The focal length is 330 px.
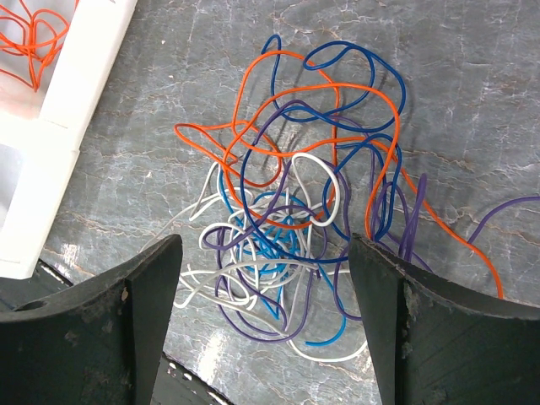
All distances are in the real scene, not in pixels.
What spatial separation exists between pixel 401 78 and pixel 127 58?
197 millimetres

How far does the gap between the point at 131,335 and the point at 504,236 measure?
176 mm

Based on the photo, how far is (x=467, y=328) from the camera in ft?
0.206

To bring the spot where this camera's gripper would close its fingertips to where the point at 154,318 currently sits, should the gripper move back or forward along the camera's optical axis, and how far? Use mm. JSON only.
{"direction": "back", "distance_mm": 35}

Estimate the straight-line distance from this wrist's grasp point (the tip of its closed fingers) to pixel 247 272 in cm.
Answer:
7.6

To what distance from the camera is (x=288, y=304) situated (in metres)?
0.213

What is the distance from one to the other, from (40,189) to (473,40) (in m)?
0.292

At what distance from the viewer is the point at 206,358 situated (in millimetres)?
241

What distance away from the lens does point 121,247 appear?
265mm

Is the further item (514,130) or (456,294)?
(514,130)

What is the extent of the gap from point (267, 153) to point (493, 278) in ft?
0.470

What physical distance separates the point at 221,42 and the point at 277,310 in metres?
0.180

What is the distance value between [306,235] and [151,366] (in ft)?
0.385

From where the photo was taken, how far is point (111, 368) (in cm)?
8.3

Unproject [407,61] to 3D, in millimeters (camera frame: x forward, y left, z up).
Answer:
(176, -75, 76)

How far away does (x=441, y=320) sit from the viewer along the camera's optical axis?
0.072m

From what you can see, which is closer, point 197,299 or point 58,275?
point 197,299

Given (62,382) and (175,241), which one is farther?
(175,241)

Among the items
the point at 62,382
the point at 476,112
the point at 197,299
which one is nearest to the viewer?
the point at 62,382

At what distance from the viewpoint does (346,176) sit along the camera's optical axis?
19.3 cm

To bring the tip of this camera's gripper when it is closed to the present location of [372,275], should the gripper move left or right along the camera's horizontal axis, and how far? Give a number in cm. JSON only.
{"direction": "right", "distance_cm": 4.0}

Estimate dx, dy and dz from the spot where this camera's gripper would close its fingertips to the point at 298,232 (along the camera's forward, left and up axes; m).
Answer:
(0.051, -0.020, 0.000)

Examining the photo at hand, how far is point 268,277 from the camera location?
0.697 ft

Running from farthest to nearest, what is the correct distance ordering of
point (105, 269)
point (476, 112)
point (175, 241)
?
point (105, 269) → point (476, 112) → point (175, 241)

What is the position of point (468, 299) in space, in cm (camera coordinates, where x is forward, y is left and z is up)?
(7.7, -4.7, -2.3)

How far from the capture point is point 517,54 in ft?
0.518

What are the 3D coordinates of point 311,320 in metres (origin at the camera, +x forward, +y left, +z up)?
(0.208, -0.027, -0.074)
